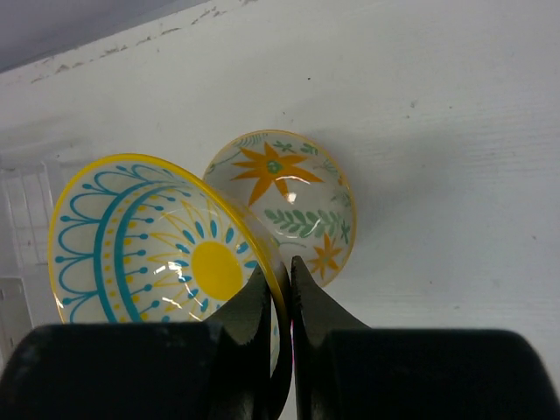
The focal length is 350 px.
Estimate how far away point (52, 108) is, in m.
0.38
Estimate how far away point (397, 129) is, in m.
0.26
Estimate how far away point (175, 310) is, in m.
0.17
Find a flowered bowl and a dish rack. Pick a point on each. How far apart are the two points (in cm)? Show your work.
Flowered bowl: at (294, 187), depth ≈ 28.6 cm
Dish rack: at (31, 184), depth ≈ 40.8 cm
Offset across the image ≈ 31.2 cm
Depth offset = 40.8 - 28.6 = 12.2 cm
Distance = sqrt(offset across the image^2 + depth offset^2) = sqrt(31.2^2 + 12.2^2) = 33.5 cm
